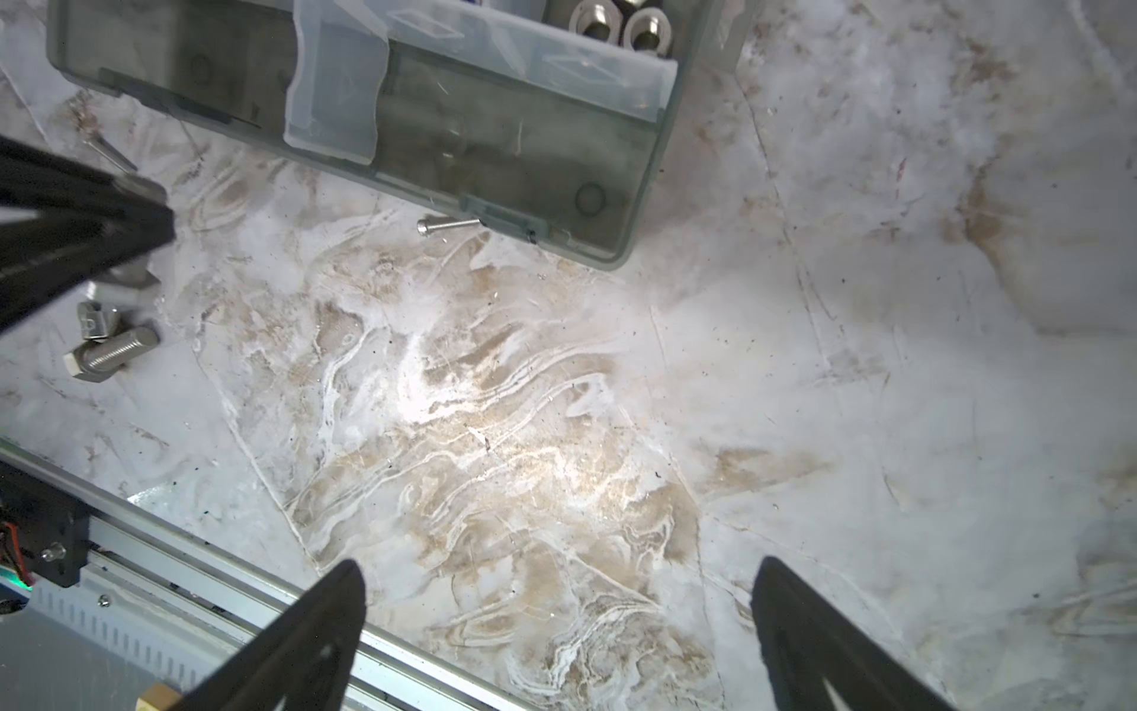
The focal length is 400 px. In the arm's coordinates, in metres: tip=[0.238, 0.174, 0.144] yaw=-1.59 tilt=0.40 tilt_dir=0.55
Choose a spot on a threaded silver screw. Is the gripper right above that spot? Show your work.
Threaded silver screw: pixel (104, 356)
Going straight down, the gripper lands at: (609, 418)
Offset right in the image ~ -0.328 m
Offset up in the image ~ 0.028 m
Image right, in the arm's axes = (cos(yaw), sin(yaw)) = (cos(-1.59), sin(-1.59)) = (-0.019, -1.000)
Image up, in the arm's axes = (-sin(yaw), cos(yaw)) = (1.000, -0.019)
Move = offset right * image right + offset up * image up = -0.328 * (-0.019, -1.000) + 0.028 * (1.000, -0.019) = (0.034, 0.327) m
New position = tip + move = (0.238, 0.174) + (0.034, 0.327) = (0.272, 0.501) m
Distance to move = sqrt(0.034**2 + 0.327**2) = 0.329 m
Lined up (within 0.02 m)? 0.329 >= 0.02, so no
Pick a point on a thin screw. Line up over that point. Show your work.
Thin screw: pixel (428, 226)
Going straight down, the gripper lands at: (609, 418)
Offset right in the image ~ -0.098 m
Offset up in the image ~ 0.098 m
Image right, in the arm's axes = (cos(yaw), sin(yaw)) = (cos(-1.59), sin(-1.59)) = (-0.019, -1.000)
Image up, in the arm's axes = (-sin(yaw), cos(yaw)) = (1.000, -0.019)
Move = offset right * image right + offset up * image up = -0.098 * (-0.019, -1.000) + 0.098 * (1.000, -0.019) = (0.100, 0.096) m
New position = tip + move = (0.238, 0.174) + (0.100, 0.096) = (0.338, 0.270) m
Distance to move = sqrt(0.100**2 + 0.096**2) = 0.139 m
Lined up before moving (within 0.02 m)? 0.139 >= 0.02, so no
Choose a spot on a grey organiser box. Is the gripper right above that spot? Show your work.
Grey organiser box: pixel (487, 114)
Going straight down, the gripper lands at: (609, 418)
Offset right in the image ~ -0.064 m
Offset up in the image ~ 0.151 m
Image right, in the arm's axes = (cos(yaw), sin(yaw)) = (cos(-1.59), sin(-1.59)) = (-0.019, -1.000)
Image up, in the arm's axes = (-sin(yaw), cos(yaw)) = (1.000, -0.019)
Move = offset right * image right + offset up * image up = -0.064 * (-0.019, -1.000) + 0.151 * (1.000, -0.019) = (0.152, 0.061) m
New position = tip + move = (0.238, 0.174) + (0.152, 0.061) = (0.390, 0.235) m
Distance to move = sqrt(0.152**2 + 0.061**2) = 0.164 m
Lined up (within 0.02 m)? 0.164 >= 0.02, so no
